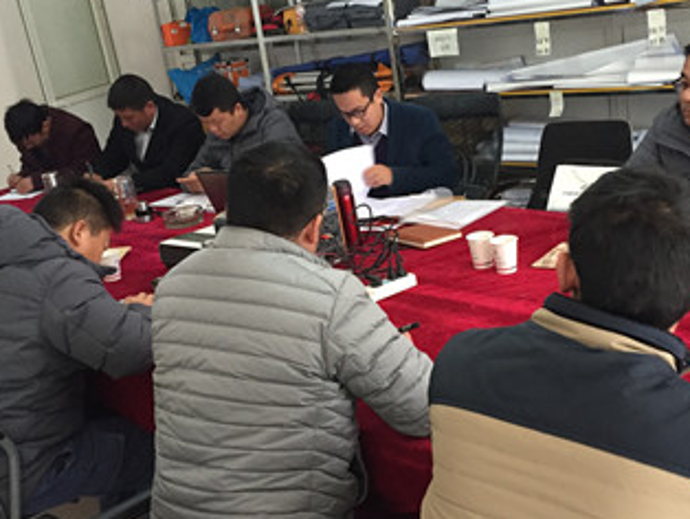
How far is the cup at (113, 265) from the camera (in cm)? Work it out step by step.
Edge pixels: (115, 247), (107, 283)
Actual span ≈ 11.3 cm
Apparent span = √((115 - 107)² + (283 - 247)²) = 37 px
Focal length ≈ 920 px
Distance from the camera = focal length × actual span / apparent span = 920 × 11.3 / 37 = 281.0 cm
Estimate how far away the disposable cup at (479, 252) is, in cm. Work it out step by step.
Edge pixels: (480, 230), (480, 270)
Actual span ≈ 10.5 cm
Apparent span = 270 - 230 = 40 px
Distance from the camera = focal length × actual span / apparent span = 920 × 10.5 / 40 = 241.5 cm
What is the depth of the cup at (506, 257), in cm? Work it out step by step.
Edge pixels: (504, 234), (504, 274)
Actual span ≈ 9.9 cm
Apparent span = 274 - 234 = 40 px
Distance from the camera = focal length × actual span / apparent span = 920 × 9.9 / 40 = 227.7 cm
